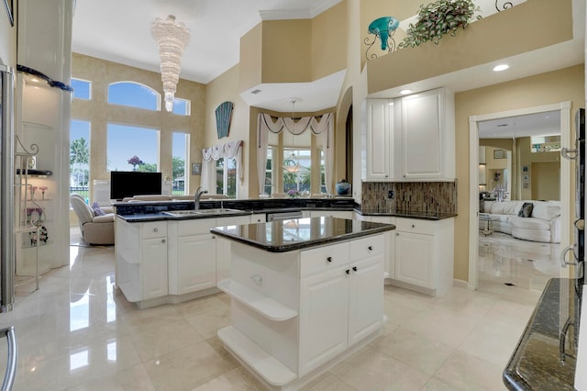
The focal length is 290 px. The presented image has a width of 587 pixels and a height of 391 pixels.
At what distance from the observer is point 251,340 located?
6.50 feet

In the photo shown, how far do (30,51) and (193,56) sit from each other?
4.32 metres

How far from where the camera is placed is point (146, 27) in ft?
20.5

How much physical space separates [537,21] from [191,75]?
885 centimetres

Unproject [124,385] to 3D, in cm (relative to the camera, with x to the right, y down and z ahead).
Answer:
(-102, 114, 174)

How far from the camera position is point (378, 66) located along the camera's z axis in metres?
3.42

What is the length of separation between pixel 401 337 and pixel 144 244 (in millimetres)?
2412

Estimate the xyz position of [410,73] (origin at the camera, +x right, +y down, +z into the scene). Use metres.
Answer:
(1.28, -1.33, 3.17)

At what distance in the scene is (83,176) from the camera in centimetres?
772

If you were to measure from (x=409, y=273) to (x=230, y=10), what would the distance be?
17.8ft

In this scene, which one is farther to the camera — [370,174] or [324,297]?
[370,174]

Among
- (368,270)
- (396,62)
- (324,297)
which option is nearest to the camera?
(324,297)

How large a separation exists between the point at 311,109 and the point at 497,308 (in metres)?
5.73

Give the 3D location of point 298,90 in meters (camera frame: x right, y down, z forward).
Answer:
(0.10, -2.03, 5.60)

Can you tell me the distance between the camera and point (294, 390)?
1.69 meters

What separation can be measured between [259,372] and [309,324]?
409 mm

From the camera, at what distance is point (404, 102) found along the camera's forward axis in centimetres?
358

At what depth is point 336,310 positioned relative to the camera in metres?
1.85

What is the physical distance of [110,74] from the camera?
800 centimetres

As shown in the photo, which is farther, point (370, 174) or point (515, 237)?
point (515, 237)

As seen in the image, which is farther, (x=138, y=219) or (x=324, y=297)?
(x=138, y=219)

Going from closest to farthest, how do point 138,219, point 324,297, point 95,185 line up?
1. point 324,297
2. point 138,219
3. point 95,185

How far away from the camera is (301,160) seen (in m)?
7.95
